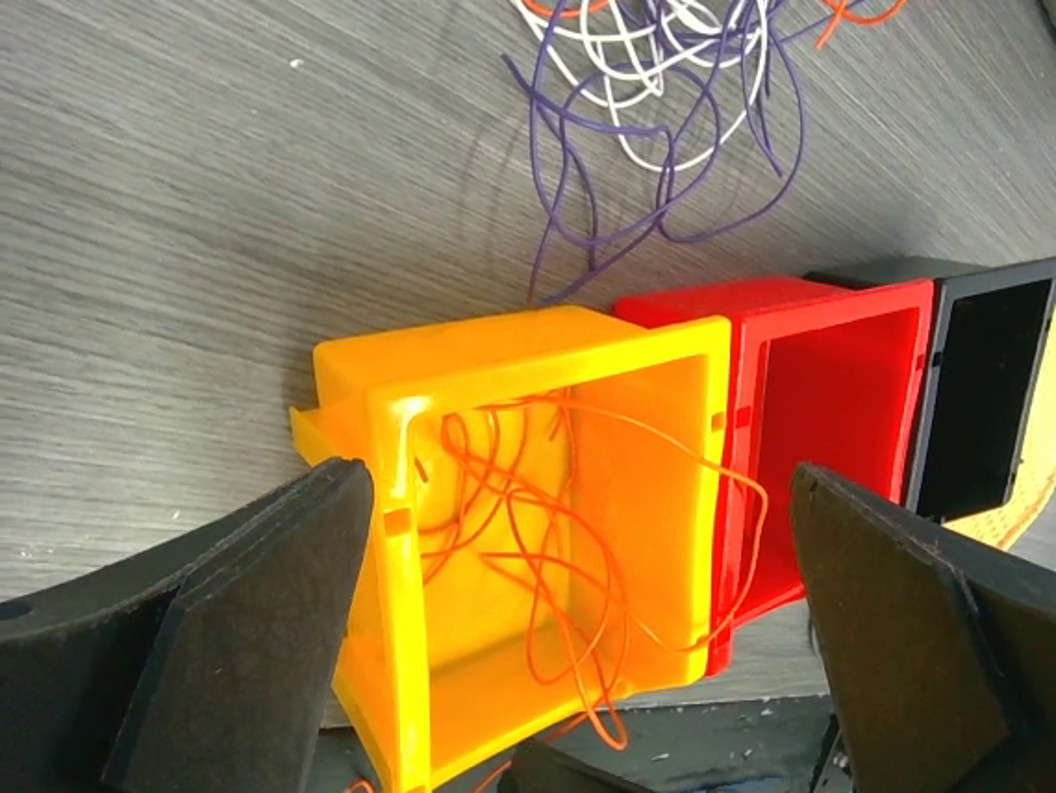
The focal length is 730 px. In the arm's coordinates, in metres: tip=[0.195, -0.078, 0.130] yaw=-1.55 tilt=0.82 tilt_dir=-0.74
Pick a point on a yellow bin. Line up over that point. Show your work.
Yellow bin: at (464, 645)
Where the gripper would land: (476, 413)
Error right in the image ≈ 0.028 m
Error up in the image ≈ -0.132 m
Image right, in the arm's axes = (cos(yaw), sin(yaw)) = (cos(-1.55), sin(-1.55)) = (0.021, -1.000)
Image up, in the arm's axes = (-sin(yaw), cos(yaw)) = (1.000, 0.021)
Move = error right × image right + error up × image up = 0.028 × (0.021, -1.000) + (-0.132) × (1.000, 0.021) = (-0.131, -0.031) m
Goal = tip + move = (0.195, -0.078) + (-0.131, -0.031) = (0.064, -0.109) m
Distance to move = √((-0.131)² + (-0.031)²) = 0.135 m
Lined up already (within 0.02 m)? 0.135 ≥ 0.02, so no
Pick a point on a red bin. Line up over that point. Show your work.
Red bin: at (829, 358)
Where the gripper would land: (476, 413)
Error right in the image ≈ 0.205 m
Error up in the image ≈ -0.031 m, after correcting for the viewing angle (in raw pixels, the point is above the landing spot)
Image right, in the arm's axes = (cos(yaw), sin(yaw)) = (cos(-1.55), sin(-1.55)) = (0.021, -1.000)
Image up, in the arm's axes = (-sin(yaw), cos(yaw)) = (1.000, 0.021)
Move = error right × image right + error up × image up = 0.205 × (0.021, -1.000) + (-0.031) × (1.000, 0.021) = (-0.027, -0.206) m
Goal = tip + move = (0.195, -0.078) + (-0.027, -0.206) = (0.168, -0.284) m
Distance to move = √((-0.027)² + (-0.206)²) = 0.208 m
Lined up already (within 0.02 m)? 0.208 ≥ 0.02, so no
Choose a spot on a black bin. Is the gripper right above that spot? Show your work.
Black bin: at (990, 327)
Where the gripper would land: (476, 413)
Error right in the image ≈ 0.323 m
Error up in the image ≈ -0.030 m, after correcting for the viewing angle (in raw pixels, the point is above the landing spot)
Image right, in the arm's axes = (cos(yaw), sin(yaw)) = (cos(-1.55), sin(-1.55)) = (0.021, -1.000)
Image up, in the arm's axes = (-sin(yaw), cos(yaw)) = (1.000, 0.021)
Move = error right × image right + error up × image up = 0.323 × (0.021, -1.000) + (-0.030) × (1.000, 0.021) = (-0.023, -0.324) m
Goal = tip + move = (0.195, -0.078) + (-0.023, -0.324) = (0.172, -0.402) m
Distance to move = √((-0.023)² + (-0.324)²) = 0.325 m
Lined up (within 0.02 m)? 0.325 ≥ 0.02, so no
